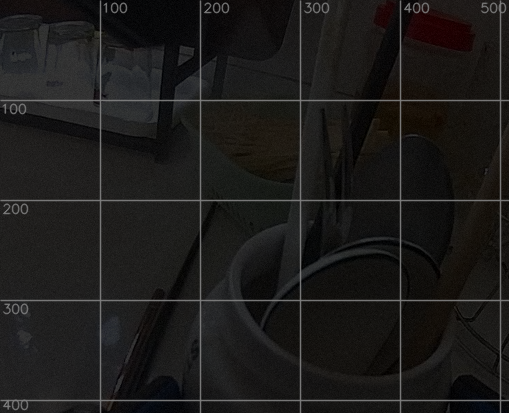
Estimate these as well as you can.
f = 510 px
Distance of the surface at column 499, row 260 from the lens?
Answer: I'd say 14.9 inches.
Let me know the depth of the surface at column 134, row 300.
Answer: Estimated at 11.8 inches.
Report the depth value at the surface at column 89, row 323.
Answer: Somewhere near 10.9 inches.
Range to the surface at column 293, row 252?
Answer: Its depth is about 4.7 inches.
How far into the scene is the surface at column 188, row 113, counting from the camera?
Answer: The depth is 14.9 inches.
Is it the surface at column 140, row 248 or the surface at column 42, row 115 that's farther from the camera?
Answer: That's the surface at column 42, row 115.
